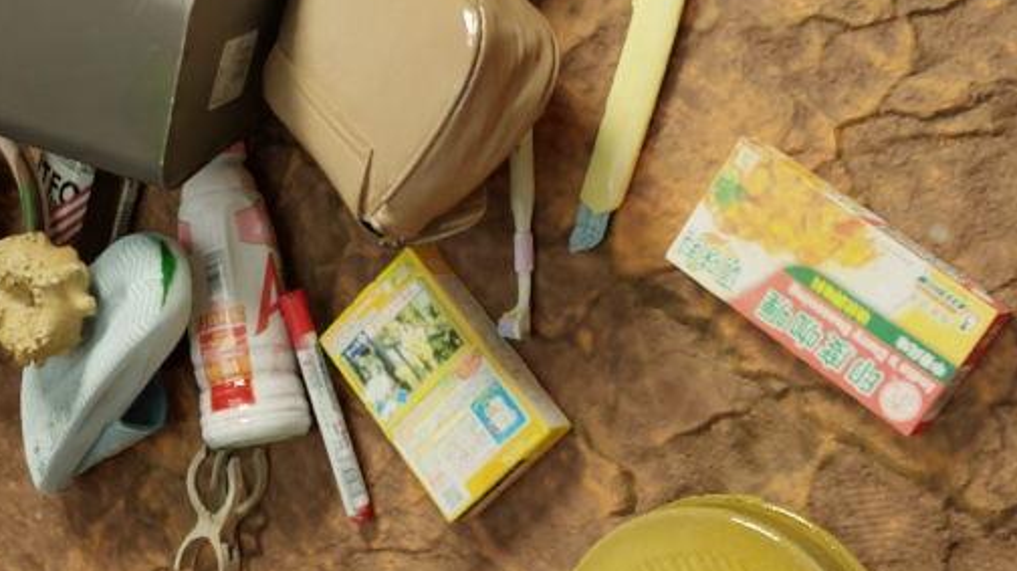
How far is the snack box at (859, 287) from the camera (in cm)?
93.3
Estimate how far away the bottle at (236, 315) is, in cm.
114.2
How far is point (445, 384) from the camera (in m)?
1.06
